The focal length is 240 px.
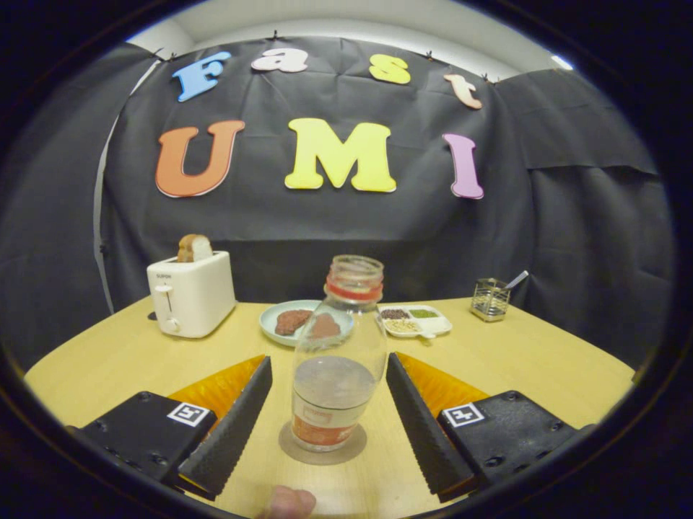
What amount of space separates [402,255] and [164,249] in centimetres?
74.4

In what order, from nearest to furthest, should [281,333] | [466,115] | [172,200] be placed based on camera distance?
1. [281,333]
2. [172,200]
3. [466,115]

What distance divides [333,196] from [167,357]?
0.615 m

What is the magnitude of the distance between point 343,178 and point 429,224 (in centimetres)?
31.9

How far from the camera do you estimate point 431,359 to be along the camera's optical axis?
0.367 metres

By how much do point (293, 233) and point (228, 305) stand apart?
28.6 centimetres

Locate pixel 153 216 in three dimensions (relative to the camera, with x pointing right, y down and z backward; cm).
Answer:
(-59.5, -16.4, -54.4)

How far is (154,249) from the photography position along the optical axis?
0.556 m

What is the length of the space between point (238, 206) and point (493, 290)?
2.378 ft

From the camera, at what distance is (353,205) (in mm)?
677

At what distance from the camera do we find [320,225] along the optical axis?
659 mm

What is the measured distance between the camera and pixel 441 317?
0.526m

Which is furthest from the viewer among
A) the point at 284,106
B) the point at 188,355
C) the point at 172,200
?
the point at 284,106

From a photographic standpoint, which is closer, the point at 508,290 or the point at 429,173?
the point at 508,290

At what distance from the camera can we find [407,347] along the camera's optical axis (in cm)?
40.9

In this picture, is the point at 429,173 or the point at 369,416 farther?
the point at 429,173

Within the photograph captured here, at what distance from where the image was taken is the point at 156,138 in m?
0.509

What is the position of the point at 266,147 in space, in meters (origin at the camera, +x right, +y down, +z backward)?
(-0.233, -0.393, -0.612)

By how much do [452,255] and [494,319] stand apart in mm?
329

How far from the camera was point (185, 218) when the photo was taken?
1.873 feet

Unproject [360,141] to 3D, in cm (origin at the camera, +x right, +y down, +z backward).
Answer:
(5.2, -43.7, -67.6)

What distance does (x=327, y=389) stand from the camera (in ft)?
0.371
